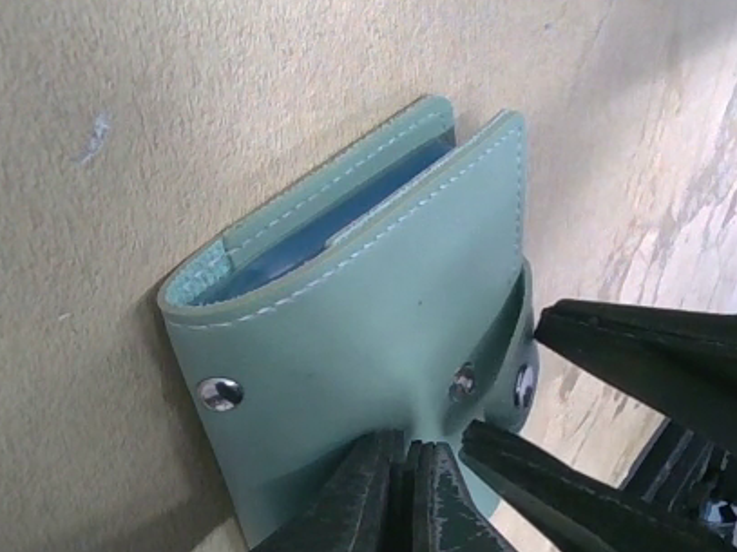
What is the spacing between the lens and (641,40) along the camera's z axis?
228 millimetres

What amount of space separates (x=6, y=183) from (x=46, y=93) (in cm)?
1.2

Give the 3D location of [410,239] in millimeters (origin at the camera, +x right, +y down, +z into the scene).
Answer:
(7, -6, 133)

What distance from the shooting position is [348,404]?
0.441ft

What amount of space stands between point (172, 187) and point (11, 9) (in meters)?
0.030

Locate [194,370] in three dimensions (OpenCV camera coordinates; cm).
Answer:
(-2.5, 1.4, 11.5)

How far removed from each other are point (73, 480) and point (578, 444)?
0.714 ft

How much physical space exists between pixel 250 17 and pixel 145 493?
74 millimetres

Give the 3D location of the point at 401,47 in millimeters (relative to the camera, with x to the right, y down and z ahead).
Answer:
(6, -41, 144)

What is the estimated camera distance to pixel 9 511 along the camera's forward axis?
107 millimetres

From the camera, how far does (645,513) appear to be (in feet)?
0.411

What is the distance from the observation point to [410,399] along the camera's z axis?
0.150 metres

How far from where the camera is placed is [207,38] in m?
0.112

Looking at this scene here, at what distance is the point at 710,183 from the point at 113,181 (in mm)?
288

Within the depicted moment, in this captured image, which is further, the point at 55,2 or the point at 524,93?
the point at 524,93

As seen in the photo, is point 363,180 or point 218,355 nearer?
point 218,355

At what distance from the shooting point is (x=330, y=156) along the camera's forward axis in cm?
13.7

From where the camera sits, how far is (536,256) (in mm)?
212

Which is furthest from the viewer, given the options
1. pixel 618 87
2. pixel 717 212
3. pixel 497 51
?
pixel 717 212

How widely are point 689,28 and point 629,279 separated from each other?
8.8cm

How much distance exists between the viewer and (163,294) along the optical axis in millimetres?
113

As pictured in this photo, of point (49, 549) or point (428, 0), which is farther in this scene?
point (428, 0)

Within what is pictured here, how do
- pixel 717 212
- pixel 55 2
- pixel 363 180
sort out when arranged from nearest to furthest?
pixel 55 2 → pixel 363 180 → pixel 717 212
